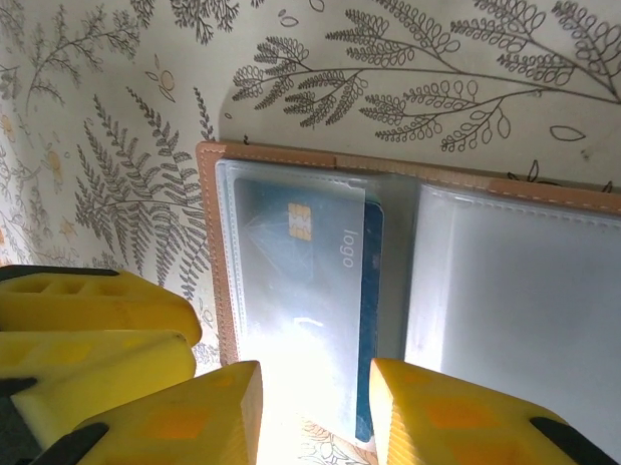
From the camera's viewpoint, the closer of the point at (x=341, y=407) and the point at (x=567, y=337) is the point at (x=567, y=337).
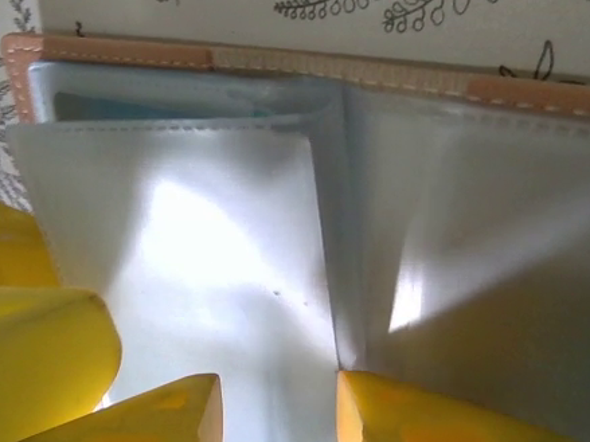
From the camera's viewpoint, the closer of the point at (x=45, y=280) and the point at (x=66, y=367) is the point at (x=66, y=367).
